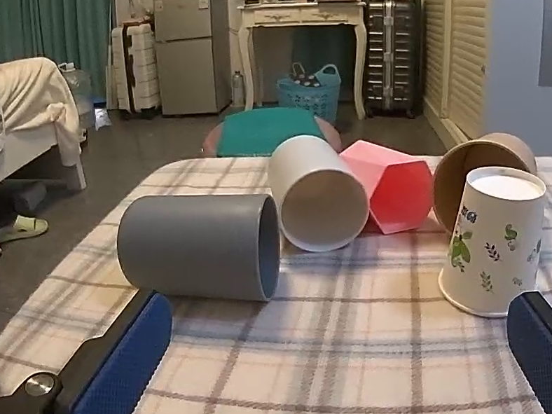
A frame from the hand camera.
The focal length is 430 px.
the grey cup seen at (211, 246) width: 6.5 cm
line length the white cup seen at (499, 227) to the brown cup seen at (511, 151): 8.6 cm
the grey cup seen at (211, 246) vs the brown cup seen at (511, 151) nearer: the grey cup
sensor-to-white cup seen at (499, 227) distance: 24.1 cm
